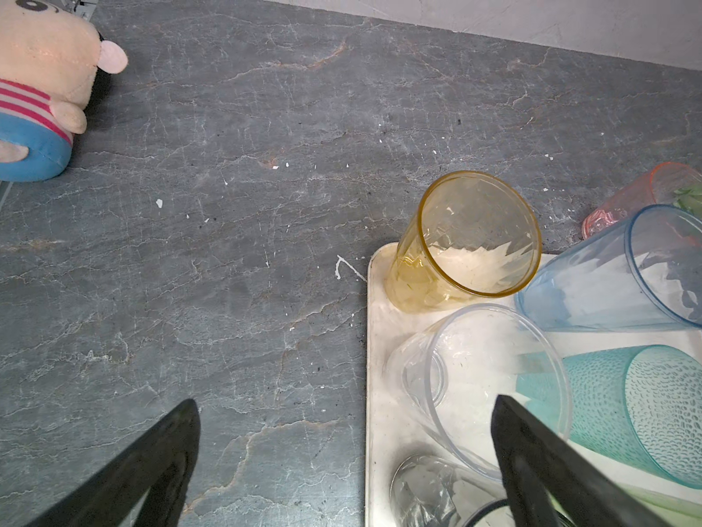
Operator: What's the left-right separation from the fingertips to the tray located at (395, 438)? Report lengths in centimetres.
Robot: Right 4.7 centimetres
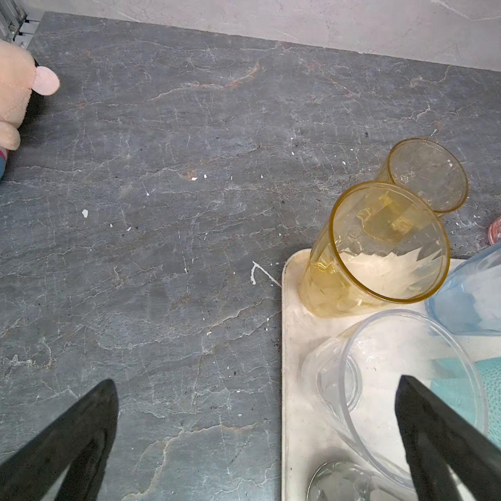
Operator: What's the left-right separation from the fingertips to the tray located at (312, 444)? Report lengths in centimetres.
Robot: Right 5.2 centimetres
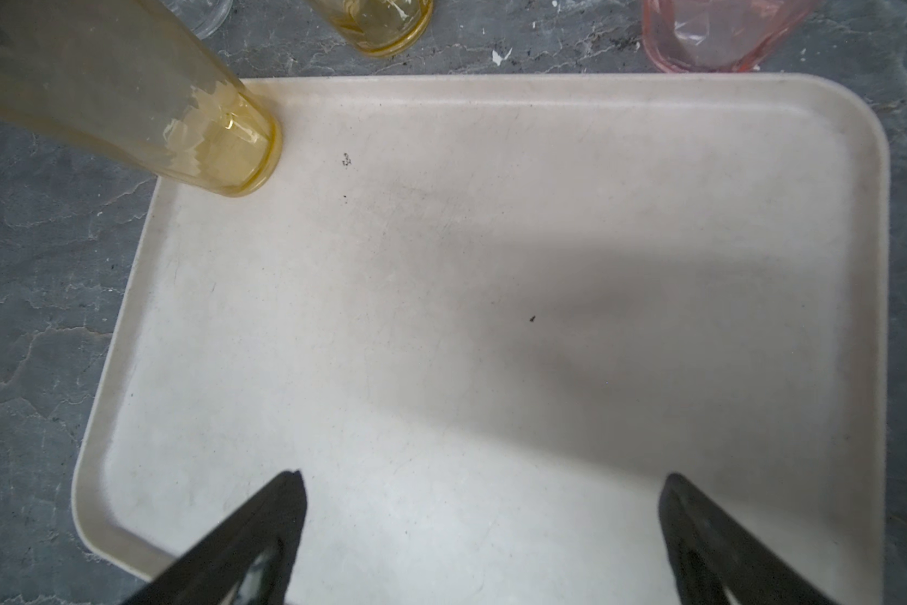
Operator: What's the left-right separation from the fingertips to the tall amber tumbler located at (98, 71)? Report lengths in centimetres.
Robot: Left 15.1 centimetres
